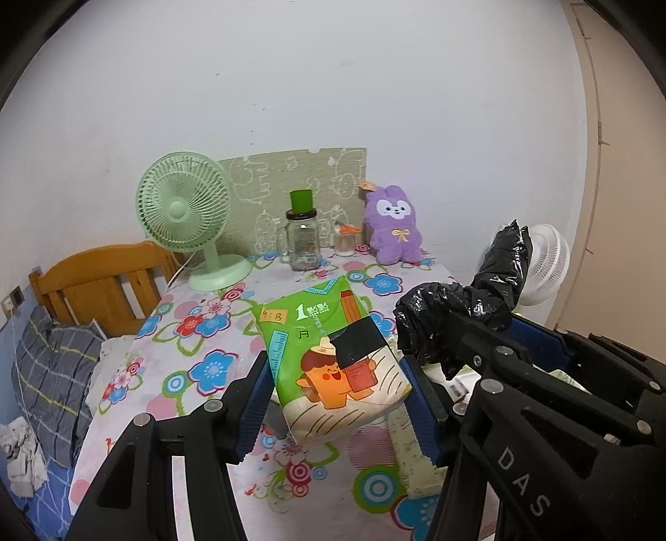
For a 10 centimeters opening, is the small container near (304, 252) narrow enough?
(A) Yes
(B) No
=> A
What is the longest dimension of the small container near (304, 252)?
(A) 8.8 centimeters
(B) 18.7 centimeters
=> B
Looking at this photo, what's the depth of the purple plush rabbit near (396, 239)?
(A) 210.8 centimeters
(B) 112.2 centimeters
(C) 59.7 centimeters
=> C
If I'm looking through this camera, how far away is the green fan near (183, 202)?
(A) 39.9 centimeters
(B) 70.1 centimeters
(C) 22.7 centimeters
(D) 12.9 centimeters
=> A
